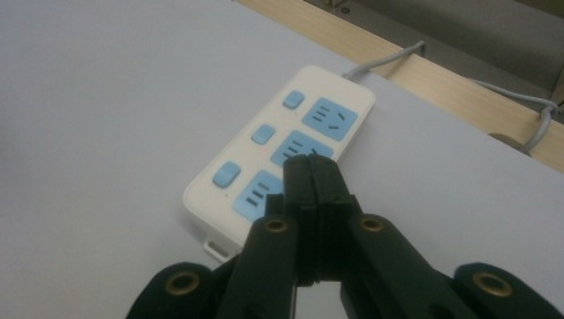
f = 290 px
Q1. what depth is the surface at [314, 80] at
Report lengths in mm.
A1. 251 mm.

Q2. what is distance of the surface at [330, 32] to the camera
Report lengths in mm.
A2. 385 mm.

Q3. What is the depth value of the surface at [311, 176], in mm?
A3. 95 mm.

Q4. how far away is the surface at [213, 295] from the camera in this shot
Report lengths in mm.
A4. 56 mm.

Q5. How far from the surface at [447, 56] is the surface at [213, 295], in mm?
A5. 1839 mm.

